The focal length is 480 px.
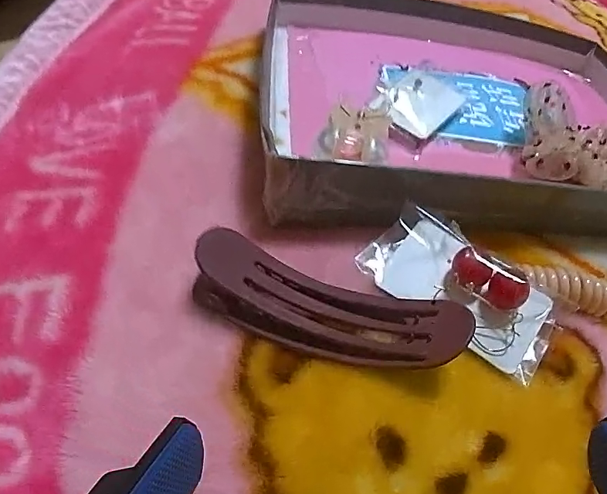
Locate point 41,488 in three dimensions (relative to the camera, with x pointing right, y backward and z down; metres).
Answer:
(-0.096, -0.132, 0.078)

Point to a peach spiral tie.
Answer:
(579, 289)

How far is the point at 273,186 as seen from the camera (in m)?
0.20

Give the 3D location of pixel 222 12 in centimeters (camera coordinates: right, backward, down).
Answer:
(-7.6, -36.6, -19.7)

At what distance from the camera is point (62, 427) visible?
146mm

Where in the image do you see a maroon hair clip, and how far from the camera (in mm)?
(332, 312), 175 mm

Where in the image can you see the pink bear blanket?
[31, 297]

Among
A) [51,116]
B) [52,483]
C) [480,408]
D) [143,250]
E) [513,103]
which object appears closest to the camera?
[52,483]

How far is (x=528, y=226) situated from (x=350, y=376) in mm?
129

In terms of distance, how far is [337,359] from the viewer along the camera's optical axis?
16.9 cm

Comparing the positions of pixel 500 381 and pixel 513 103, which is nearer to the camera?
pixel 500 381

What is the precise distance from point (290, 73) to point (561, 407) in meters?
0.26

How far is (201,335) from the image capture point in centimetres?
17.4

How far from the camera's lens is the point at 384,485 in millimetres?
140

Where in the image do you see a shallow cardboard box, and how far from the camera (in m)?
(471, 198), 0.206 m

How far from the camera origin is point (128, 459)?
5.54 inches

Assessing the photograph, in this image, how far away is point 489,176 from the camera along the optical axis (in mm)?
197

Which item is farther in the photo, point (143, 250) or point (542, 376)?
point (143, 250)

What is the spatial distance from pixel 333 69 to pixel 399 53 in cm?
6.6

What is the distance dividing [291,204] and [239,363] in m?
0.07

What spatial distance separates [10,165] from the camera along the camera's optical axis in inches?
9.08
